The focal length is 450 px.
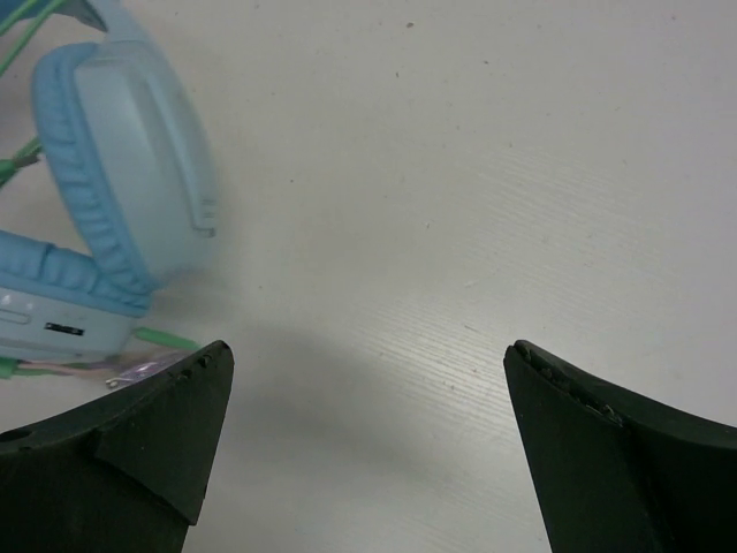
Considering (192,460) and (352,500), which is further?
(352,500)

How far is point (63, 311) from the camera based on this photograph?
195 millimetres

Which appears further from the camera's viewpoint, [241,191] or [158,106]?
[241,191]

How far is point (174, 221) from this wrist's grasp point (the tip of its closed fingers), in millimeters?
109

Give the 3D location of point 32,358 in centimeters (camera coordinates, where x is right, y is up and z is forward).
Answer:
(-15.1, -3.5, 20.2)

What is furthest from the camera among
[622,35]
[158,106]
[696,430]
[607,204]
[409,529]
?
[622,35]

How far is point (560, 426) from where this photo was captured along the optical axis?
0.106 meters

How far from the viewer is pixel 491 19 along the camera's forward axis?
37.2 centimetres

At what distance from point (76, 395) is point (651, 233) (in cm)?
43.4

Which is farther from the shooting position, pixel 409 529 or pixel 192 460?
pixel 409 529

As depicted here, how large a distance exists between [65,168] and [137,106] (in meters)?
0.037

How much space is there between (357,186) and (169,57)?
0.191m

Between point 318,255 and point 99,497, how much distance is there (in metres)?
0.265

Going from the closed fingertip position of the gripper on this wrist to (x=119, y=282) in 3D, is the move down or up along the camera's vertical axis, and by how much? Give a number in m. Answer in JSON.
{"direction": "up", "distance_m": 0.022}

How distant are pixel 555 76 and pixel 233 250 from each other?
289 mm

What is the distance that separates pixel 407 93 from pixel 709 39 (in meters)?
0.254

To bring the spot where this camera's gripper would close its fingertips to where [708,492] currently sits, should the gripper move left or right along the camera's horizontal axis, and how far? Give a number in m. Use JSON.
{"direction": "right", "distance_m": 0.047}

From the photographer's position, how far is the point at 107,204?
18.3 centimetres

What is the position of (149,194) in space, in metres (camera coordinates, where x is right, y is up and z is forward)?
(-0.092, 0.036, 0.188)

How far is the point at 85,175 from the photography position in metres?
0.177

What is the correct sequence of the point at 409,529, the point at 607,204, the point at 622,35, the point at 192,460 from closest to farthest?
the point at 192,460 → the point at 409,529 → the point at 607,204 → the point at 622,35

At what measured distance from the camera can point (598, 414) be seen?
3.47 inches

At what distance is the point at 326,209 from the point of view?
34.2 cm

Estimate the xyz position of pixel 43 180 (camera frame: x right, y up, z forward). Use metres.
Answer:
(-0.253, 0.078, 0.348)

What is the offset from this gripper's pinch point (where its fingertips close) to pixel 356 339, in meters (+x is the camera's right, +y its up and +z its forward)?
(-0.008, -0.019, 0.175)

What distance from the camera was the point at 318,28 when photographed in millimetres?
371

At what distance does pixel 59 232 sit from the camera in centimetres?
34.1
